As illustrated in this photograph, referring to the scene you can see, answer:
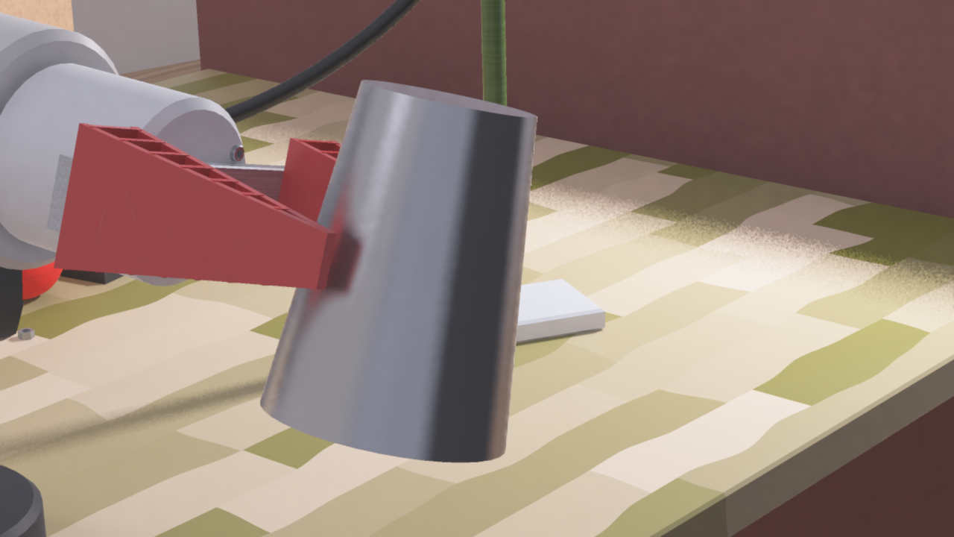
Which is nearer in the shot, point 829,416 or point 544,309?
point 829,416

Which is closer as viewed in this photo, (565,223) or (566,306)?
(566,306)

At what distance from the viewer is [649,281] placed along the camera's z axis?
4.795ft

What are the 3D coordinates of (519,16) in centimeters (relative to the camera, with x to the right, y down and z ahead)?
(3.8, -22.3, 181.4)

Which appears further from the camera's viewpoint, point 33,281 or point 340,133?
point 340,133

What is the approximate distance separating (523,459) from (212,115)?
62.4 cm

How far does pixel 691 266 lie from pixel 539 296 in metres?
0.15

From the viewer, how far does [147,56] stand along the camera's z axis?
5.06m

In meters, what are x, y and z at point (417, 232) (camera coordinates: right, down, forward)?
(-0.015, -0.009, 0.514)

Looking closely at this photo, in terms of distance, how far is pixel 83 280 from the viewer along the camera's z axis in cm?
149.3

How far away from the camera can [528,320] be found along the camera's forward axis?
1.35 metres

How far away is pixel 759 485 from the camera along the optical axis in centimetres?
115.7

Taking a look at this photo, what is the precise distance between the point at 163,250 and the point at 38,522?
0.56m

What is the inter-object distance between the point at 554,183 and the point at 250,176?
3.638 ft

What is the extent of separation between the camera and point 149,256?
52.7 cm

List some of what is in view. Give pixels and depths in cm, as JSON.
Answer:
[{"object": "nut", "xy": [26, 333], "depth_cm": 137.9}]

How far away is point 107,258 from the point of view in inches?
20.91

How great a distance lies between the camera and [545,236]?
61.53 inches
